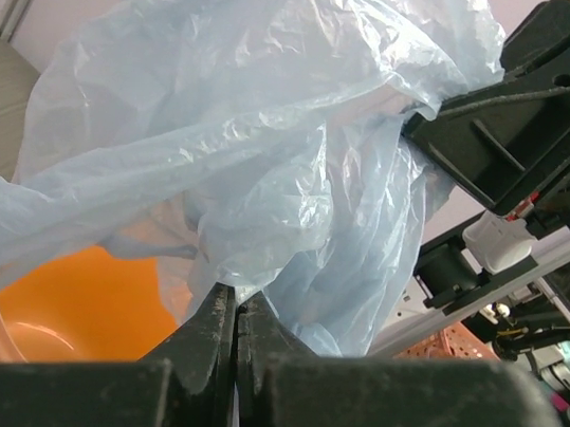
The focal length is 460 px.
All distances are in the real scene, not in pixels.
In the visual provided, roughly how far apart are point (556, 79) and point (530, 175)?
0.151ft

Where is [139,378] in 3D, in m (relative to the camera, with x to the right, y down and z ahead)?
(-0.011, 0.012, 0.032)

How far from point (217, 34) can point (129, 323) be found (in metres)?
0.441

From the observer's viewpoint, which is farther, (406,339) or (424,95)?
(406,339)

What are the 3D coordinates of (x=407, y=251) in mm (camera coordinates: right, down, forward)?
(52, 16, 201)

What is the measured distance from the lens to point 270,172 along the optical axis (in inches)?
5.87

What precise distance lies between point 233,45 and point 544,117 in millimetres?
159

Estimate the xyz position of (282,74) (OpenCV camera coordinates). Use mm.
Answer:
(-1, -48, 160)

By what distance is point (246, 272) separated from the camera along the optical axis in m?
0.139

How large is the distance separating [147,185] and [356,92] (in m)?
0.078

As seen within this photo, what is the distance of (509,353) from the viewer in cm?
149.4

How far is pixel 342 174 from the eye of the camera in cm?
17.8

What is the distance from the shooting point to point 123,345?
1.751 feet

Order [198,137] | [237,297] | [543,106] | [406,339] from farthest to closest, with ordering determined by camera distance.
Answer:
[406,339], [543,106], [198,137], [237,297]

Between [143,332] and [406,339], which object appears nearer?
[143,332]

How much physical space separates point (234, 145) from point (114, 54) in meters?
0.065

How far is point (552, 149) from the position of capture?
0.777 ft

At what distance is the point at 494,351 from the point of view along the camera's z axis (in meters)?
1.500

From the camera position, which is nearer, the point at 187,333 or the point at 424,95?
the point at 187,333

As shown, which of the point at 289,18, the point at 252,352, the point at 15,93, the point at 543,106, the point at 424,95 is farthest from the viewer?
the point at 15,93

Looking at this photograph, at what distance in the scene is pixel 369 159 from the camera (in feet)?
0.606

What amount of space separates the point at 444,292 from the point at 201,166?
51.7cm

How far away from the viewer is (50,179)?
0.450 feet
